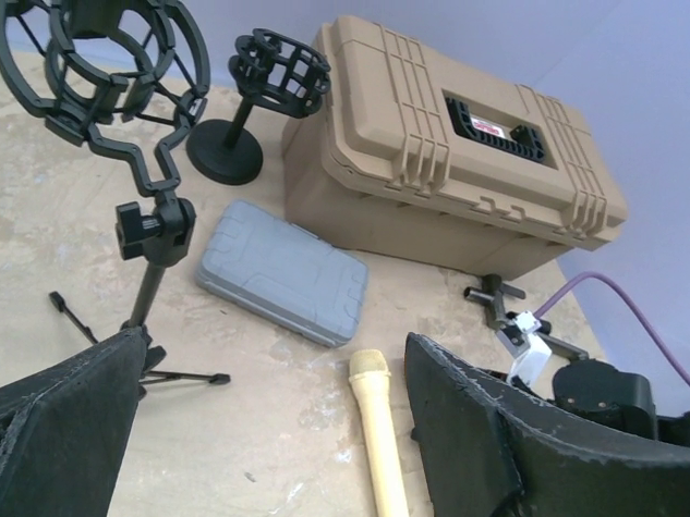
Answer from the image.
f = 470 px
remaining stroke from the gripper tips to the tripod stand @ (153, 234): 67 mm
fingertip approach distance the microphone @ (368, 378): 176 mm
the microphone @ (368, 378) L-R distance from jaws: right by 86 mm
